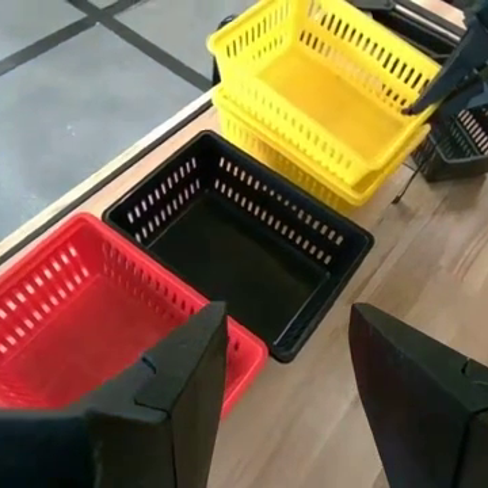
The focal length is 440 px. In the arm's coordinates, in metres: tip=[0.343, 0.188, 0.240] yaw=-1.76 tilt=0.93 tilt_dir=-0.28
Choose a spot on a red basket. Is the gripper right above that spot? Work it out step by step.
Red basket: at (83, 305)
Going straight down, the gripper lands at: (234, 461)
Offset right in the picture ~ -0.123 m
Offset up in the picture ~ 0.105 m
Picture right, in the arm's axes = (cos(yaw), sin(yaw)) = (cos(-1.76), sin(-1.76)) = (-0.188, -0.982)
Picture up, in the arm's axes = (-sin(yaw), cos(yaw)) = (0.982, -0.188)
Move = offset right * picture right + offset up * picture up = -0.123 * (-0.188, -0.982) + 0.105 * (0.982, -0.188) = (0.126, 0.101) m
New position = tip + move = (0.343, 0.188) + (0.126, 0.101) = (0.469, 0.289) m
Length of the move = sqrt(0.126**2 + 0.101**2) = 0.161 m
Lined up (within 0.02 m)? 0.161 >= 0.02, so no
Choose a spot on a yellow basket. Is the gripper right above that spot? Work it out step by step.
Yellow basket: at (324, 75)
Going straight down, the gripper lands at: (234, 461)
Offset right in the picture ~ 0.090 m
Offset up in the picture ~ 0.392 m
Picture right, in the arm's axes = (cos(yaw), sin(yaw)) = (cos(-1.76), sin(-1.76)) = (-0.188, -0.982)
Picture up, in the arm's axes = (-sin(yaw), cos(yaw)) = (0.982, -0.188)
Move = offset right * picture right + offset up * picture up = 0.090 * (-0.188, -0.982) + 0.392 * (0.982, -0.188) = (0.368, -0.162) m
New position = tip + move = (0.343, 0.188) + (0.368, -0.162) = (0.711, 0.026) m
Length of the move = sqrt(0.368**2 + (-0.162)**2) = 0.402 m
Lined up (within 0.02 m)? 0.402 >= 0.02, so no
